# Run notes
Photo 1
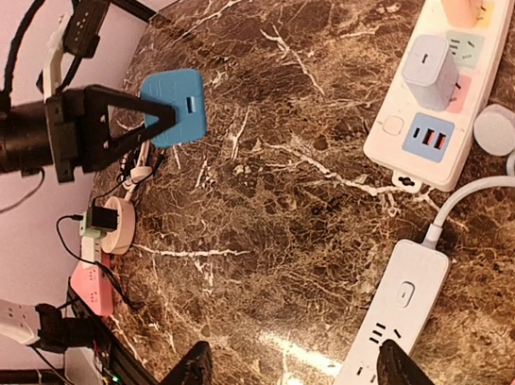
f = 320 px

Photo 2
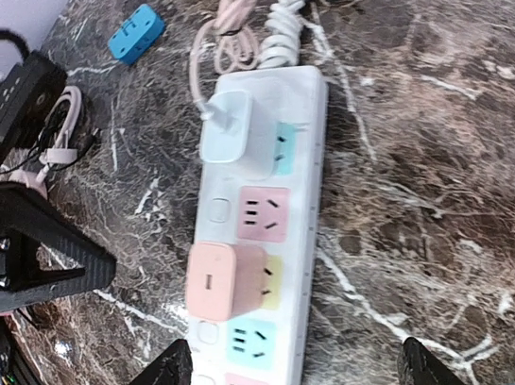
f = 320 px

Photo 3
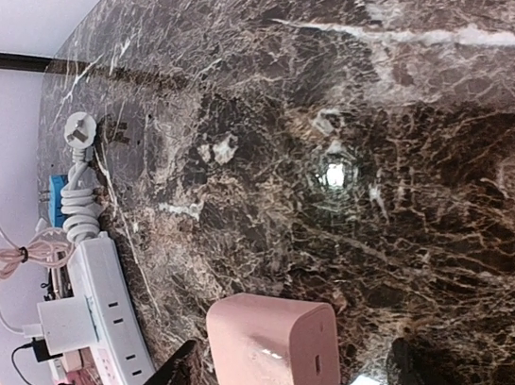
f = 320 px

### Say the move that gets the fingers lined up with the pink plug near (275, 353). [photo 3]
left: 0.6 centimetres and up: 0.3 centimetres

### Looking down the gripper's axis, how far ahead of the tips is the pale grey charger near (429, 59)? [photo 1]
roughly 15.5 centimetres

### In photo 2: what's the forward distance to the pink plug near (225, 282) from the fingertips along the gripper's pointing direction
roughly 5.8 centimetres

